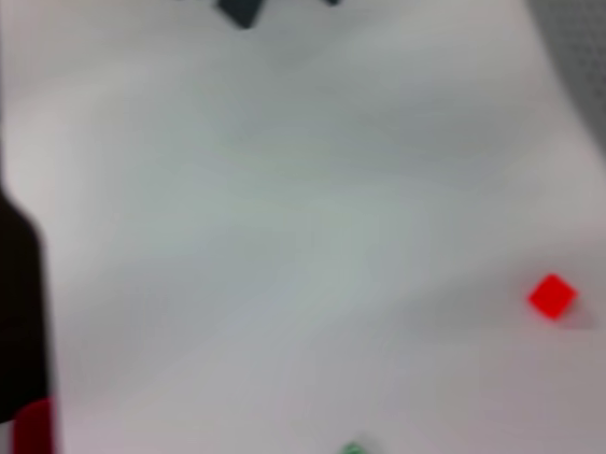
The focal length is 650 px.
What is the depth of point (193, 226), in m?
0.39
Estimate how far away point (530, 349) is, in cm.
32.2
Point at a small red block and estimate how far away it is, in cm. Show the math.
Location: (552, 297)
Edges: (540, 311), (563, 282)
Size in the image = sqrt((563 - 540)**2 + (311 - 282)**2) = 37 px
Physical size ~ 1.8 cm
Distance = focal length * physical size / size in the image = 650 * 1.8 / 37 = 31.6 cm
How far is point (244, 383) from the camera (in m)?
0.34
